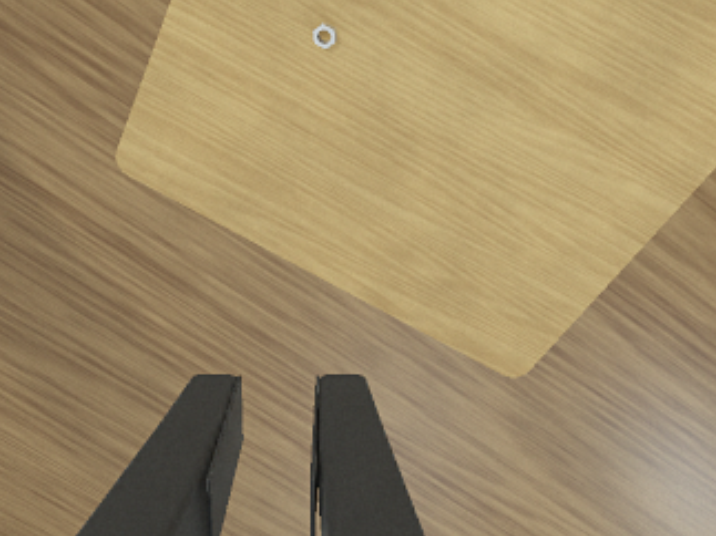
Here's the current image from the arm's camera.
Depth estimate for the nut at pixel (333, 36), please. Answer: 0.303 metres
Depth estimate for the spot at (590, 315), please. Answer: 0.366 metres
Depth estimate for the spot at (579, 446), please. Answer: 0.414 metres
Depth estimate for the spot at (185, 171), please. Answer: 0.356 metres
